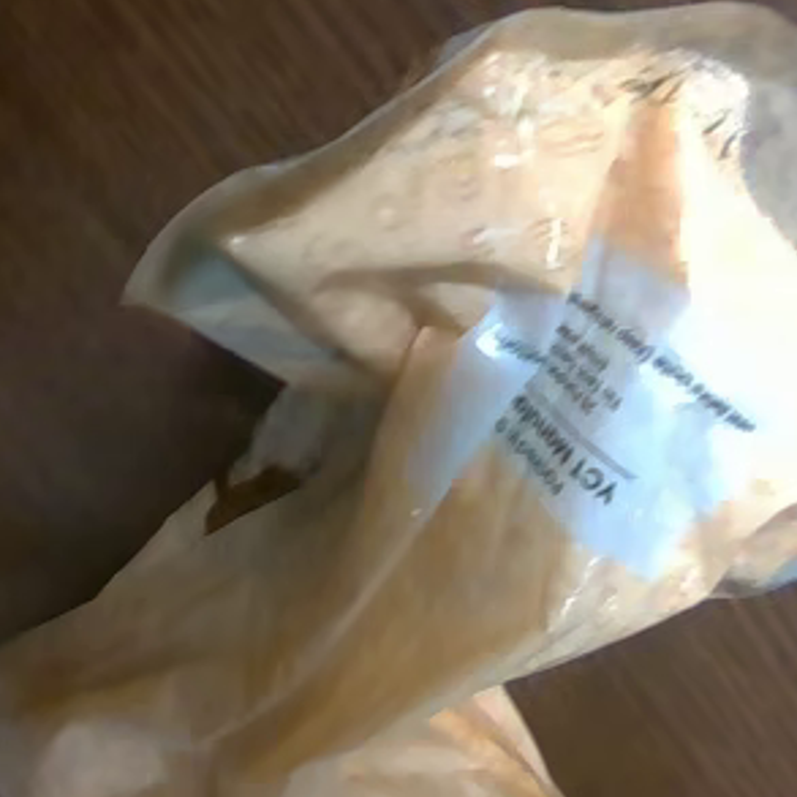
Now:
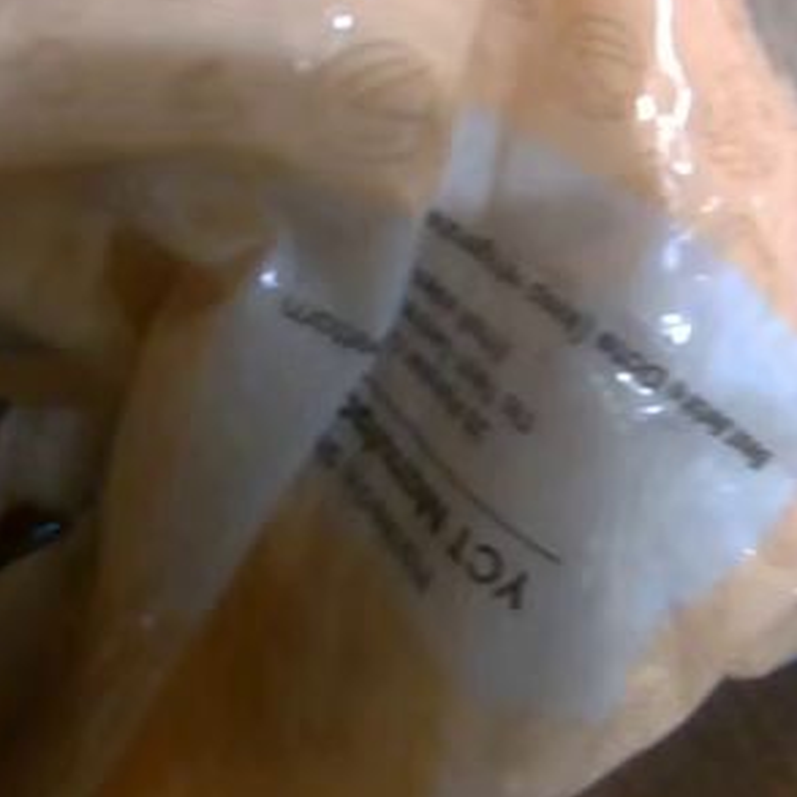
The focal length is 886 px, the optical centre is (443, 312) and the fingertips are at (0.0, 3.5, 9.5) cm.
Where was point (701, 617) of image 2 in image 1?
[714, 521]
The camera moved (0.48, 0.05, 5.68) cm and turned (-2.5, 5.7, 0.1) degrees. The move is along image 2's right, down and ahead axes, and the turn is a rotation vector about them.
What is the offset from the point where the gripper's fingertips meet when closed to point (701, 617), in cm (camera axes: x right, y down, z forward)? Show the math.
Same point in image 1: (714, 521)
Lens distortion: small
Without the rotation = (714, 521) rotated by (2.5, -5.7, -0.1) degrees = (618, 476)
Shift in y = 476 - 617 = -141 px
Pixels from centre = 476 - 312 = 164 px
Depth = (focal length * move down - pixels from centre * move ahead) / shift = (886 * 0.05 - 164 * 5.68) / (-141) = (44.3 - 931.52) / (-141) = -887.22 / (-141) = 6.3 cm
Right of the camera = (x - centre x) * depth / focal length = (701 - 443) * 6.3 / 886 = 1.8 cm
Down from the camera = (y - centre y) * depth / focal length = (617 - 312) * 6.3 / 886 = 2.2 cm
From the fingertips = (right, down, depth) - fingertips = (1.8, 2.2, 6.3) - (0.0, 3.5, 9.5) = (1.8, -1.3, -3.2) cm
Between the fingers? no
